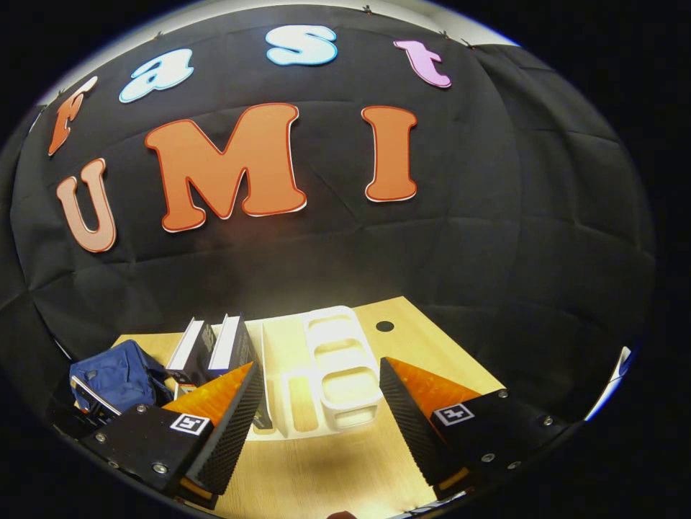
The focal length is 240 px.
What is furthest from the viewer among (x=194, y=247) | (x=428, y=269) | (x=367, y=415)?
(x=428, y=269)

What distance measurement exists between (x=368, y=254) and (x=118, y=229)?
0.73 m

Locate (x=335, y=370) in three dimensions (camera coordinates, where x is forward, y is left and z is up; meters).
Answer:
(0.315, 0.010, -0.191)

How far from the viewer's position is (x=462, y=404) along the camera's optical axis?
7.3cm

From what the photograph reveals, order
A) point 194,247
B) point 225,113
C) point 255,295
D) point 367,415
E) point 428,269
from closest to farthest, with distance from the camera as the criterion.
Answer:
point 367,415
point 225,113
point 194,247
point 255,295
point 428,269

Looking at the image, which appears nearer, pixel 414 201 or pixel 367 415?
pixel 367 415

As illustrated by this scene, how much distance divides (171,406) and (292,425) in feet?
1.30

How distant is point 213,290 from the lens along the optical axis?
576 millimetres

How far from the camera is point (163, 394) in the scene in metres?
0.31

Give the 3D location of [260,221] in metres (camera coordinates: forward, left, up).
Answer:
(0.524, 0.203, 0.105)

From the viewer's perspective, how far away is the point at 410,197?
2.042 ft

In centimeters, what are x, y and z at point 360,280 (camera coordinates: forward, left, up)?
(70.4, -4.8, -7.1)

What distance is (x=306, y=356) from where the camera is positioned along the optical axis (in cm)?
47.9

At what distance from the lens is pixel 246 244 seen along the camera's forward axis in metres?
0.54

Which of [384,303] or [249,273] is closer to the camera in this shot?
[249,273]

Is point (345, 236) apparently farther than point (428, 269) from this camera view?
No

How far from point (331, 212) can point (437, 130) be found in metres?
0.45

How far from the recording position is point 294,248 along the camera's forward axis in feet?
1.93

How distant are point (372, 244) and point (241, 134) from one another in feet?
1.55

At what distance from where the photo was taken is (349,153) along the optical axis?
518 millimetres

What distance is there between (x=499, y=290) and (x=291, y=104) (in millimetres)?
1001

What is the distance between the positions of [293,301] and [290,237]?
9.01 inches

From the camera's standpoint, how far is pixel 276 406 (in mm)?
372
